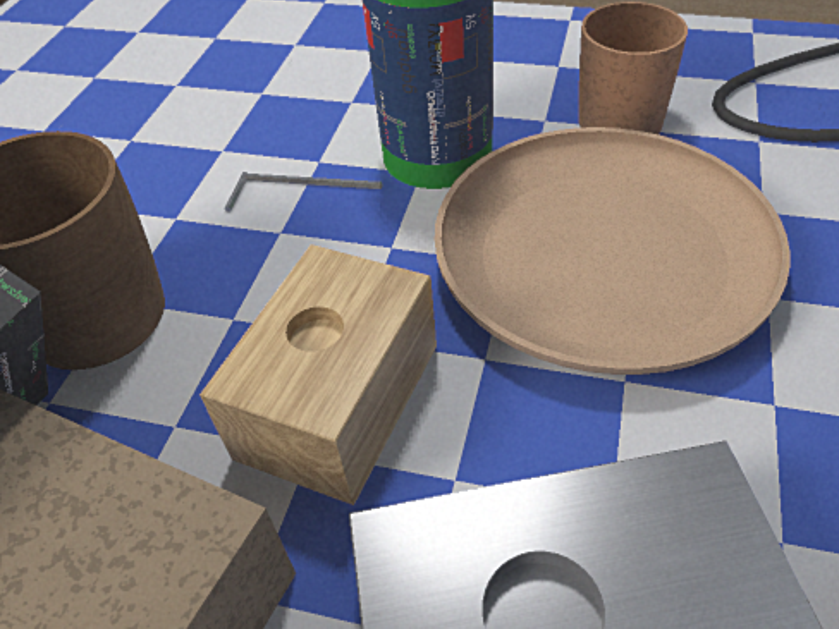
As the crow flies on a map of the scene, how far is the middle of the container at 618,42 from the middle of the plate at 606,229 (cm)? Roughly 10 centimetres.
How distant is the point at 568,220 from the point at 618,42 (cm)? Roughly 11 centimetres.
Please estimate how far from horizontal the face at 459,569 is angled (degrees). Roughly 0°.
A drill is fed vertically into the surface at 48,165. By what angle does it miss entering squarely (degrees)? Roughly 89°.
